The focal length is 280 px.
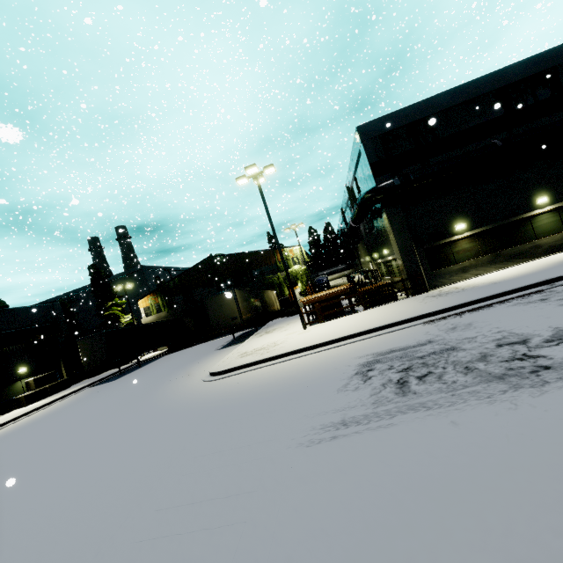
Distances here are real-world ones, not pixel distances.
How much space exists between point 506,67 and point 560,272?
13.0 metres

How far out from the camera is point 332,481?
4137mm

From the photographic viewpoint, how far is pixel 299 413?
670 cm

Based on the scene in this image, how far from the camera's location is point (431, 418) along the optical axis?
4875mm

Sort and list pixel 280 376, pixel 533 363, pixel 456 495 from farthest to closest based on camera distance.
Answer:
1. pixel 280 376
2. pixel 533 363
3. pixel 456 495

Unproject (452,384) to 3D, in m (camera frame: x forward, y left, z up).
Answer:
(5.74, -3.49, -2.11)

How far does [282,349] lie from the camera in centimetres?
1308

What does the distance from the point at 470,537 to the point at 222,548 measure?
288 cm

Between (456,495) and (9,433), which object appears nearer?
(456,495)

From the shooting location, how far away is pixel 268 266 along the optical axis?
36.8 metres

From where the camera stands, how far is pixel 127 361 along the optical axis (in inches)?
1273

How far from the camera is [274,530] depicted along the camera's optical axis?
3.60 metres

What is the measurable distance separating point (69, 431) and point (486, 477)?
14.5 metres

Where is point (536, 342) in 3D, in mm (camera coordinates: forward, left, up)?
(6430, -5817, -1396)

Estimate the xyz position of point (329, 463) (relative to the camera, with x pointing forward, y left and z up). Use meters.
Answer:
(4.55, -0.77, -2.93)

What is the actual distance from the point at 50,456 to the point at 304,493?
32.8ft

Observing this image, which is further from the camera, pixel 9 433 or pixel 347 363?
pixel 9 433

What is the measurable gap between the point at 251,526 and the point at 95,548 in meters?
2.64

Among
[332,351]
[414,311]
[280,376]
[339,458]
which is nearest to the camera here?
[339,458]

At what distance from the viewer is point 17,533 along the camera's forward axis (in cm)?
541

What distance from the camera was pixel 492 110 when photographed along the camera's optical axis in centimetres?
1644

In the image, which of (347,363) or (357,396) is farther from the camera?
(347,363)

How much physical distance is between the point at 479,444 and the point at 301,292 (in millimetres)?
31713
